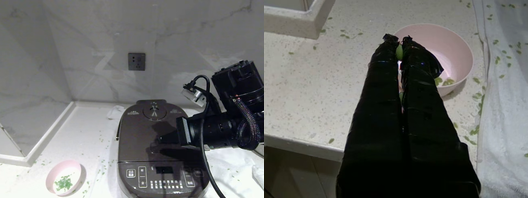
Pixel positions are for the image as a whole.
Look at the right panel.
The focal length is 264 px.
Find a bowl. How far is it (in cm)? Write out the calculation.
Position in the image: (454, 49)
Edges: (419, 23), (463, 83)
Span in the image = √((463 − 419)² + (83 − 23)²) = 74 px
True span ≈ 10.8 cm
Distance = focal length × true span / span in the image = 264 × 10.8 / 74 = 38.5 cm
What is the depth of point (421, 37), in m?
0.403
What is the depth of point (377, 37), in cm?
43.7
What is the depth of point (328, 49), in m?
0.416
